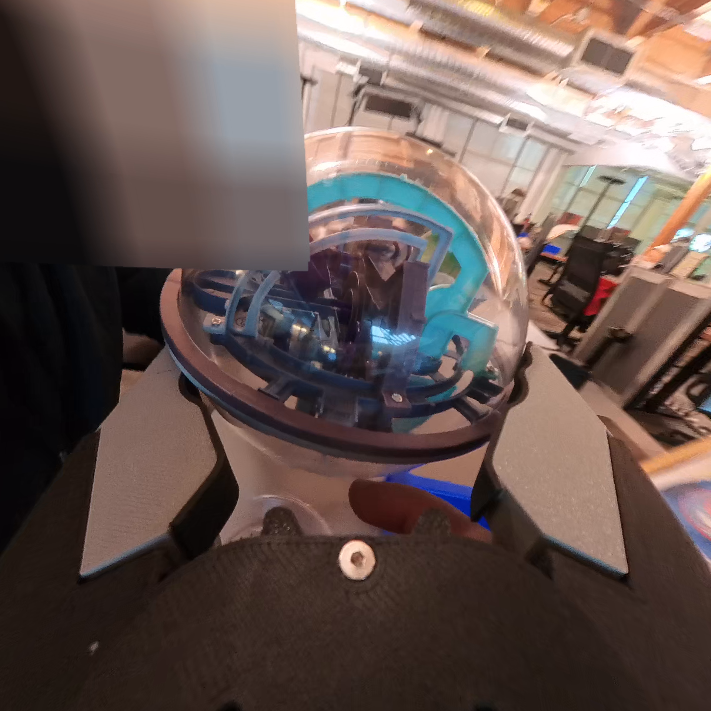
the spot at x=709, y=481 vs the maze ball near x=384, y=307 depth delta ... 7.1 inches
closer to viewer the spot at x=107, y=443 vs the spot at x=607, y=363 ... the spot at x=107, y=443
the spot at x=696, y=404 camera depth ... 68.7 inches
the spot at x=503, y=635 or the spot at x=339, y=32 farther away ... the spot at x=339, y=32
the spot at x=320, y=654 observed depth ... 1.6 inches
